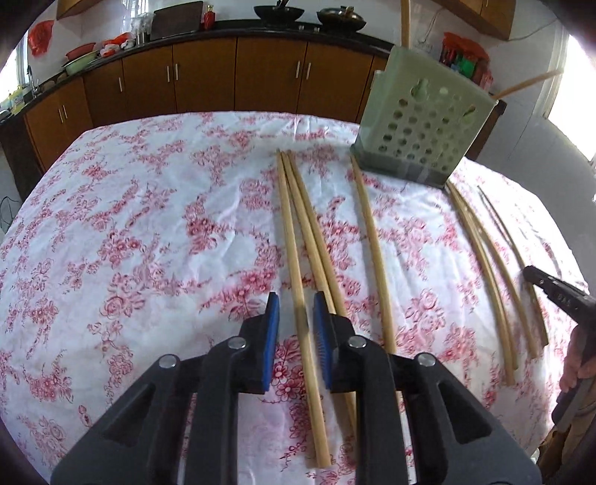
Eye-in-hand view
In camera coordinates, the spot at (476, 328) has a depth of 135 millimetres.
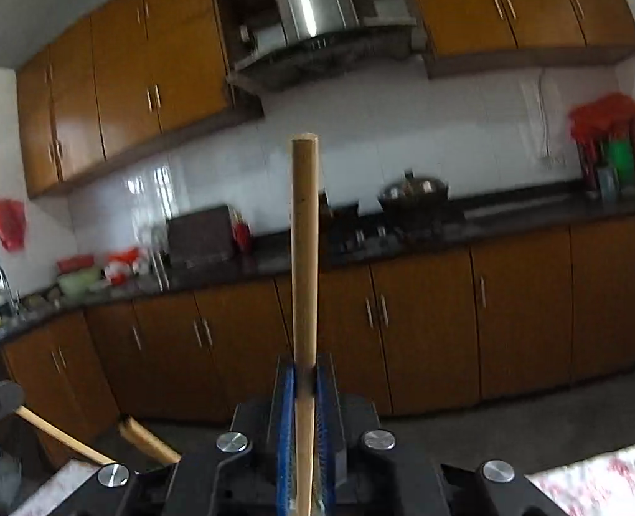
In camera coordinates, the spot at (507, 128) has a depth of 1704 millimetres.
